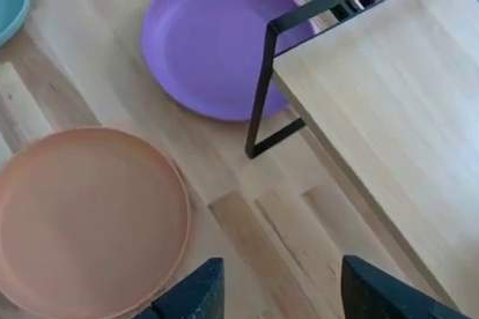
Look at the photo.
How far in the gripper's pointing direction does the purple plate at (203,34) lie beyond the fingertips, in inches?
15.3 inches.
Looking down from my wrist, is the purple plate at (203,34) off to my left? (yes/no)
Yes.
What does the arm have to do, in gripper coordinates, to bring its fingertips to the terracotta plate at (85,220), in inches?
6.7 inches to the left, 3.2 inches down, 9.5 inches forward.
